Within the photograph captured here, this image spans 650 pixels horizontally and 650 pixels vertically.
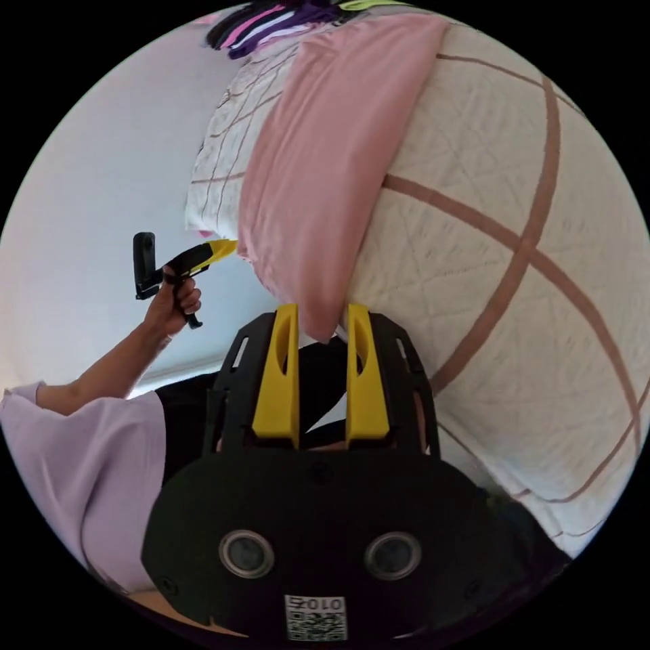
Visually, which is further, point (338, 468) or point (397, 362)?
point (397, 362)

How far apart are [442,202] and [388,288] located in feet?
0.23

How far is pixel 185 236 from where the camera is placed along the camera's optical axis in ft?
1.86

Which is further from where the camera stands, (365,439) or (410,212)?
(410,212)

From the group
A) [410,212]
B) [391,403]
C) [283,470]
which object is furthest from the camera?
[410,212]

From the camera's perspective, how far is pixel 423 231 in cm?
10.3

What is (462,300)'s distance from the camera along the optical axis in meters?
0.10

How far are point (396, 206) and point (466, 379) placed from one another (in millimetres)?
127

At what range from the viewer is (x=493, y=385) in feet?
0.30

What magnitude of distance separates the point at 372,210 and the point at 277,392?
0.451ft

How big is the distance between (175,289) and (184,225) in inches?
21.15

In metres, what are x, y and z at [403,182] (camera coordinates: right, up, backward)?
(0.053, 0.102, -0.100)

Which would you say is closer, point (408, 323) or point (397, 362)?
point (397, 362)

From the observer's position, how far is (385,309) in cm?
14.2

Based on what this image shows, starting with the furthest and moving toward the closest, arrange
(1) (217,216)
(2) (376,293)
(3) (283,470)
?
1. (1) (217,216)
2. (2) (376,293)
3. (3) (283,470)

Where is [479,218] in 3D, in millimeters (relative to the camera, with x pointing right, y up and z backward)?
(90, 66, -77)

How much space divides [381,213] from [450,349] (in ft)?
0.35

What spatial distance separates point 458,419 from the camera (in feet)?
0.39

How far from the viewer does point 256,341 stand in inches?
3.55

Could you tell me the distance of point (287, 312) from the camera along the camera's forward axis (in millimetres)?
107

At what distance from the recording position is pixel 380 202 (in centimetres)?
11.8

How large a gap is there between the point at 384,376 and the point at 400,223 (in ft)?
0.34

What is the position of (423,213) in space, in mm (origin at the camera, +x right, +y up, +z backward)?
(63, 76, -99)
